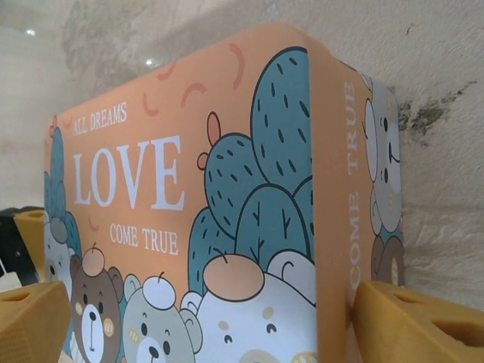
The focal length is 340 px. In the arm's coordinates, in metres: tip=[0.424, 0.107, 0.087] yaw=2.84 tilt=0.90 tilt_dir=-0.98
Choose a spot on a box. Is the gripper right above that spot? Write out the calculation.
Box: pixel (193, 194)
Going straight down, the gripper lands at: (215, 295)
Offset right in the image ≈ -0.008 m
Offset up in the image ≈ 0.029 m
Image right, in the arm's axes = (cos(yaw), sin(yaw)) = (cos(2.84), sin(2.84)) = (-0.955, 0.297)
Image up, in the arm's axes = (-sin(yaw), cos(yaw)) = (-0.297, -0.955)
Move = offset right · image right + offset up · image up = -0.008 · (-0.955, 0.297) + 0.029 · (-0.297, -0.955) = (-0.001, -0.030) m
New position = tip + move = (0.424, 0.107) + (-0.001, -0.030) = (0.423, 0.077) m
Distance to move = √((-0.001)² + (-0.030)²) = 0.030 m
Lined up (within 0.02 m)? 0.030 ≥ 0.02, so no
